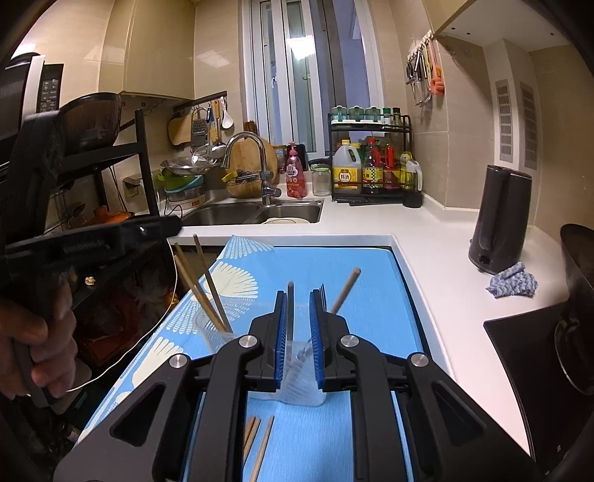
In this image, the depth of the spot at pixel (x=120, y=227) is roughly 601 millimeters.
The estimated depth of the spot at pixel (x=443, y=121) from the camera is 593 millimeters.
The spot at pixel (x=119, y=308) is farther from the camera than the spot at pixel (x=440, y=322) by 299 millimeters.
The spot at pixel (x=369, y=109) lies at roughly 890 millimeters from the camera.
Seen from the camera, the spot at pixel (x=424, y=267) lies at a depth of 468 millimeters.
